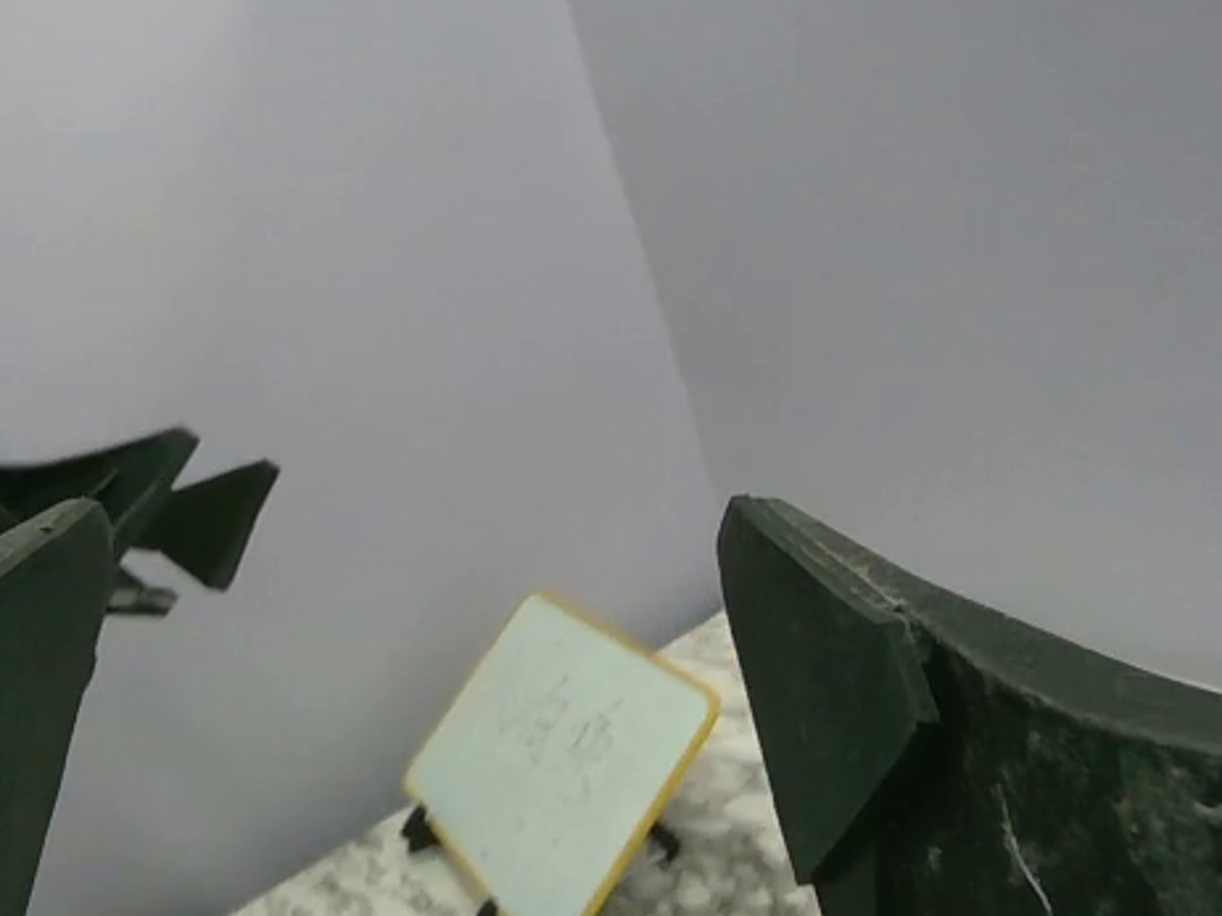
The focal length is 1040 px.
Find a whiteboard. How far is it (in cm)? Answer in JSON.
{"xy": [571, 735], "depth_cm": 77.3}
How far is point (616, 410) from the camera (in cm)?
109.0
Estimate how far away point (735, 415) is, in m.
1.079
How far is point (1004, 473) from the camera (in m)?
0.832
